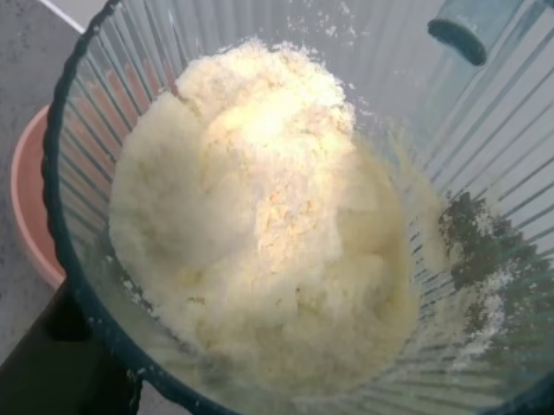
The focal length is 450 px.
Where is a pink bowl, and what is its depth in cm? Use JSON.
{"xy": [31, 219], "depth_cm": 23.3}
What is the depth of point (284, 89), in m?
0.11
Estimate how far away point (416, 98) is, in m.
0.11
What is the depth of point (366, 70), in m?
0.11
